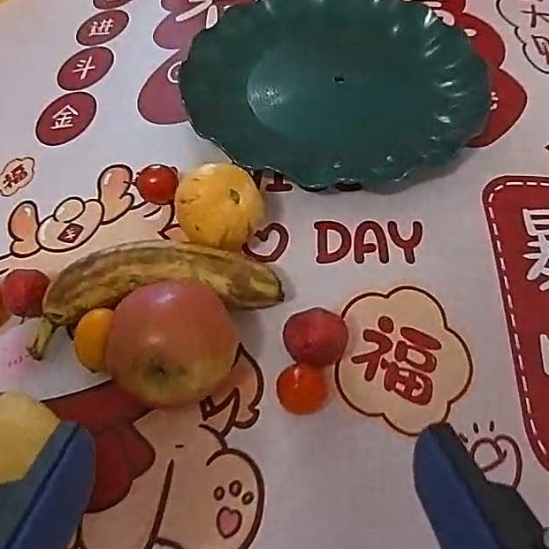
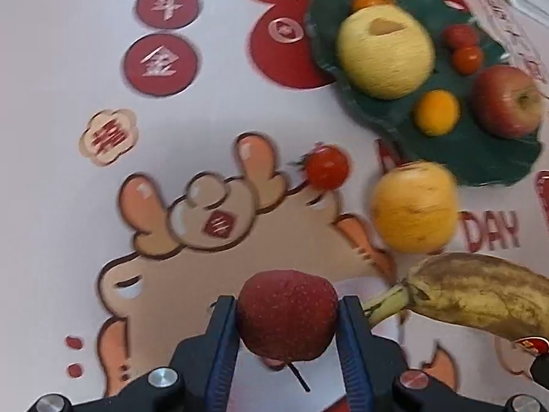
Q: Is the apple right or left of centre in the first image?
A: left
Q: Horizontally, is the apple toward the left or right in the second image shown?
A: right
